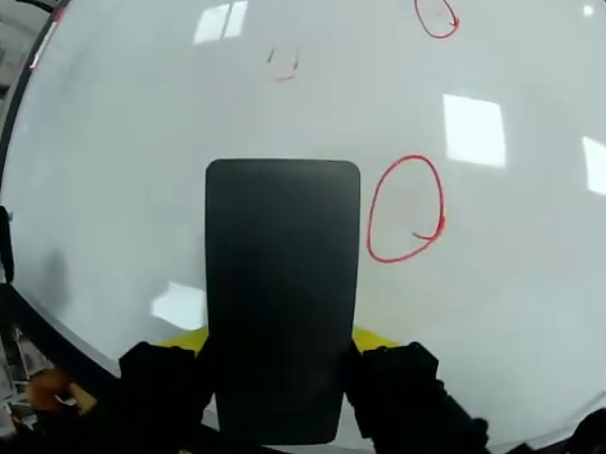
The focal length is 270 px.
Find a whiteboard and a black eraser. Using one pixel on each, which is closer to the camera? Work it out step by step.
Whiteboard: pixel (164, 112), depth ~ 15.8 cm
Black eraser: pixel (281, 265), depth ~ 8.2 cm
Comparison: 8.2 < 15.8
Answer: black eraser
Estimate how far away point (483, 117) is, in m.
0.10
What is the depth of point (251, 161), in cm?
8.0
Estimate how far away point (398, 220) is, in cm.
12.0
